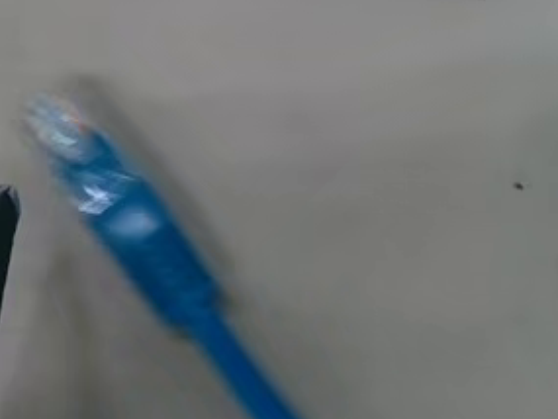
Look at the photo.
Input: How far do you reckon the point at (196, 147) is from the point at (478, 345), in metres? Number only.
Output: 0.052
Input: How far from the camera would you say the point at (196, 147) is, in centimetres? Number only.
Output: 12.5
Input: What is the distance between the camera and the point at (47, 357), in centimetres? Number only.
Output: 11.0
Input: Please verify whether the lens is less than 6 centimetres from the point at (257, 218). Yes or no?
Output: no
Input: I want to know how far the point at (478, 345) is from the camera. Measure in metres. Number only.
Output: 0.116
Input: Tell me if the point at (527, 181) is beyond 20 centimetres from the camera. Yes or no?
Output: no
